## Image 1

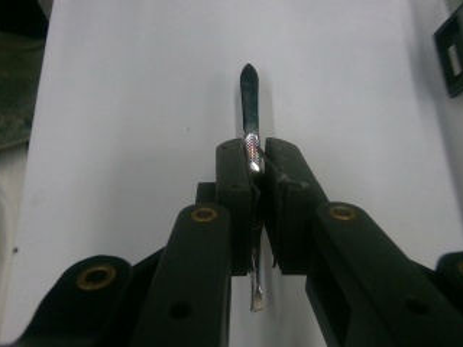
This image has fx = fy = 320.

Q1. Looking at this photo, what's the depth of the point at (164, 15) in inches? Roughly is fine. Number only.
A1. 6

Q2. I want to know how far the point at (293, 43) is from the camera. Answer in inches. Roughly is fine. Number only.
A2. 5

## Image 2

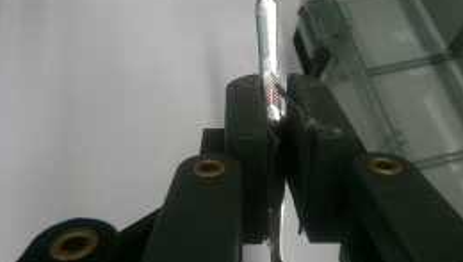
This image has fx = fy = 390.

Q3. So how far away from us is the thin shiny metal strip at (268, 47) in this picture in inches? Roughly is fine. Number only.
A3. 4

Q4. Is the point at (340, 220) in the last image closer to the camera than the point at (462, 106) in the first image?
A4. yes

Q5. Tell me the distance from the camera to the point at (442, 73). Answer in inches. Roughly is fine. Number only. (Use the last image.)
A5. 7

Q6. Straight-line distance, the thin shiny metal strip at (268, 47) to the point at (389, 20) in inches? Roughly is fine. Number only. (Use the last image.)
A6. 5

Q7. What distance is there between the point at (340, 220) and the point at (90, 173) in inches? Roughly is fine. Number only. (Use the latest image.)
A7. 5

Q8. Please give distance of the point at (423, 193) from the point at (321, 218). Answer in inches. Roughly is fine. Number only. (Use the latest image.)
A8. 1

